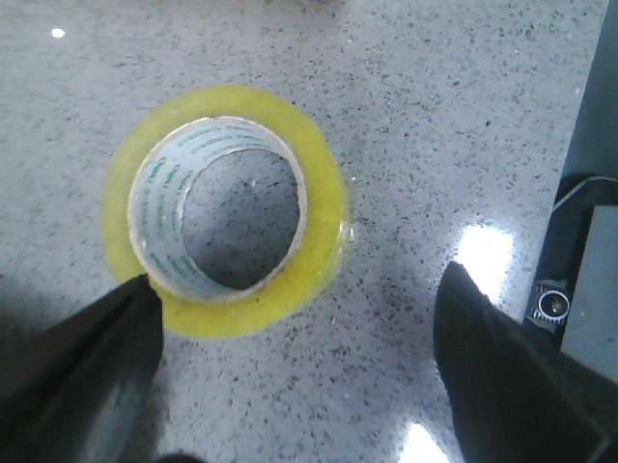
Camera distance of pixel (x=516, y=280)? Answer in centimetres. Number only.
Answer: 22.4
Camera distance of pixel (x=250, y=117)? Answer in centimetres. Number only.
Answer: 20.9
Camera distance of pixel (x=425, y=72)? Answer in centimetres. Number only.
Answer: 24.6
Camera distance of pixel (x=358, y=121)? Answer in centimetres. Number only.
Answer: 24.9
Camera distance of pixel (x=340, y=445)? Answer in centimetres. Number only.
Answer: 22.8
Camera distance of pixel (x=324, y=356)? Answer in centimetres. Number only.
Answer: 23.5
